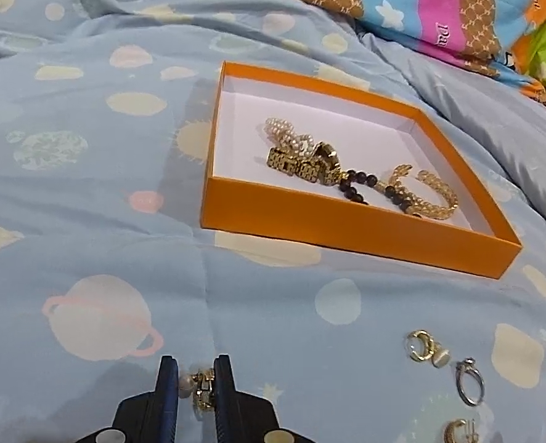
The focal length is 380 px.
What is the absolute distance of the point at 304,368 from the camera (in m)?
0.145

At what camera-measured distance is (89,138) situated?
0.766 feet

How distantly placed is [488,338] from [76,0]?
0.607 metres

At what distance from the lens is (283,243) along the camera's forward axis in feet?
0.645

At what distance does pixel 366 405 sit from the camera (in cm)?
13.8

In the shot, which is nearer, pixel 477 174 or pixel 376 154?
pixel 376 154

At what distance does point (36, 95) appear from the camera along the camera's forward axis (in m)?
0.271

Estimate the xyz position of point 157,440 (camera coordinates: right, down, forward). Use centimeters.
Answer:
(-2.4, 4.9, 7.1)

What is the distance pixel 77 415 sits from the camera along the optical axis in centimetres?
10.5

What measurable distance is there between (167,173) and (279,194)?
0.080 metres

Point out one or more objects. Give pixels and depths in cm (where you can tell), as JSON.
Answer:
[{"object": "pale blue planet-print duvet", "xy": [10, 250], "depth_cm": 14.8}, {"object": "pearl", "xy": [204, 390]}, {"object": "silver ring", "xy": [469, 383]}, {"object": "dark bead bracelet", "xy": [364, 186]}, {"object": "gold braided cuff bracelet", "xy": [432, 198]}]

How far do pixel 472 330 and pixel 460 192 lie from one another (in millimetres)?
142

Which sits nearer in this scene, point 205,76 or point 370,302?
point 370,302

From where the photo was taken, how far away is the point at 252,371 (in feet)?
0.451

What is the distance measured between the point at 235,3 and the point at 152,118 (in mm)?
314

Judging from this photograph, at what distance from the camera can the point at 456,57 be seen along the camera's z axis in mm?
699

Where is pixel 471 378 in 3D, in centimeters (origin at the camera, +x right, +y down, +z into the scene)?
(10.4, 7.3, 16.1)

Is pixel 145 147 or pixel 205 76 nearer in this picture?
pixel 145 147
